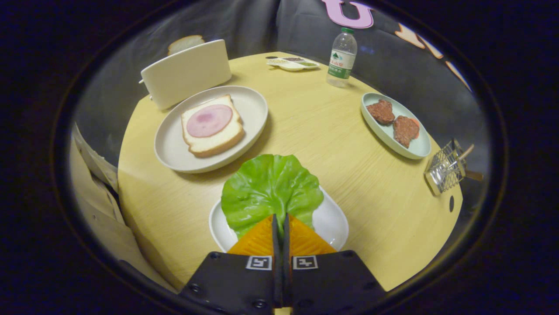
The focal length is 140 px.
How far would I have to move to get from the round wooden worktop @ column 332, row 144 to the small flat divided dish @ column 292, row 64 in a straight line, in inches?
15.0 inches

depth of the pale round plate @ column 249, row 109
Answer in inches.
9.2 inches

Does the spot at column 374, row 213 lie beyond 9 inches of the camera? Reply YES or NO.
NO

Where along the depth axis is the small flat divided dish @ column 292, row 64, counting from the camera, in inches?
14.5 inches

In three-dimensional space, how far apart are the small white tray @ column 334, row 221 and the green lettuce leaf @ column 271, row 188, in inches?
3.3 inches

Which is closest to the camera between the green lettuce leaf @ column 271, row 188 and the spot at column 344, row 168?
the green lettuce leaf @ column 271, row 188

